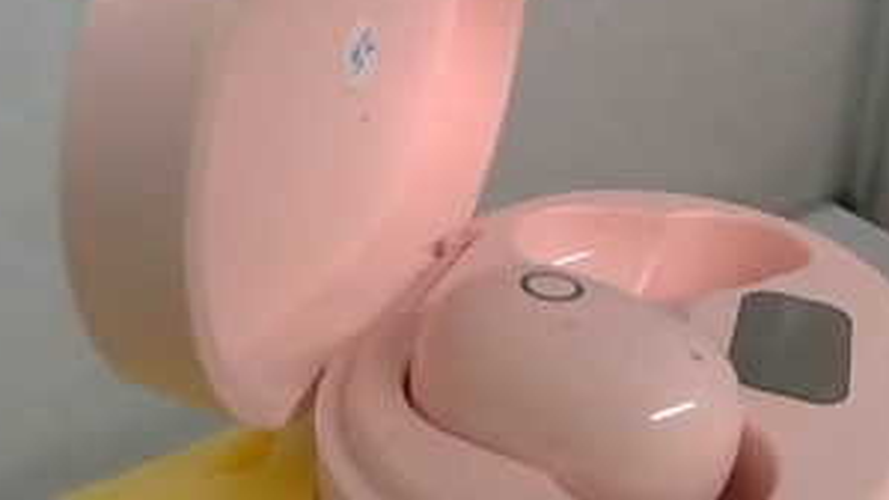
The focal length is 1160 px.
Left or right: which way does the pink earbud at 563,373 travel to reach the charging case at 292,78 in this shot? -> Left
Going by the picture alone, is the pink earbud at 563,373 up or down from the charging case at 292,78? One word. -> Down
